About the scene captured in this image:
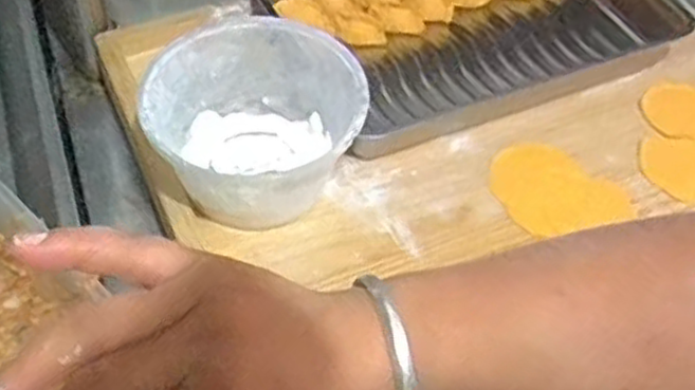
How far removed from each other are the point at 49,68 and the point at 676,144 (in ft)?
1.905

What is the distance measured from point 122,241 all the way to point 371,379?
0.310ft

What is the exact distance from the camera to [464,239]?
2.019 ft

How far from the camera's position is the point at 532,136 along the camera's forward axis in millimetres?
690

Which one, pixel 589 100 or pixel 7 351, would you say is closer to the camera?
pixel 7 351

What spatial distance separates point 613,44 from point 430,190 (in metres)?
0.260

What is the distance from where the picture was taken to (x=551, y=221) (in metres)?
0.642

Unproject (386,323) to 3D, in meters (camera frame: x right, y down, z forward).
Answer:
(0.013, 0.045, 0.272)

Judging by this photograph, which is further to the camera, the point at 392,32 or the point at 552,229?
the point at 392,32

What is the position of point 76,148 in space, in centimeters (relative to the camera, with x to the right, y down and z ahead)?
(-25.6, -4.5, 72.0)

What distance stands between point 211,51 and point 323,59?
0.303 feet

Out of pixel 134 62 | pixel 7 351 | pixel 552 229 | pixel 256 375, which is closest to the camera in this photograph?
pixel 256 375

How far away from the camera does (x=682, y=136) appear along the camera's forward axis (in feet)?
2.296

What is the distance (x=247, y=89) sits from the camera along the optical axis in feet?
2.186

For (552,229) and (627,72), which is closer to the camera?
(552,229)

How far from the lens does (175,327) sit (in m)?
0.225

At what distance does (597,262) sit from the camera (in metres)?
0.291

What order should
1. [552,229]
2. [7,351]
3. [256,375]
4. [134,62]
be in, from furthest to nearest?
[134,62]
[552,229]
[7,351]
[256,375]

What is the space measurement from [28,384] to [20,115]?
0.569 metres

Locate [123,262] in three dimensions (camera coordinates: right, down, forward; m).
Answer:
(-0.071, 0.021, 0.241)

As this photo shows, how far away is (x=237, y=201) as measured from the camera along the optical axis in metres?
0.561

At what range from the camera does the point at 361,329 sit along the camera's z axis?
0.882 feet

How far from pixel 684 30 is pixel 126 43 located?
0.517 meters
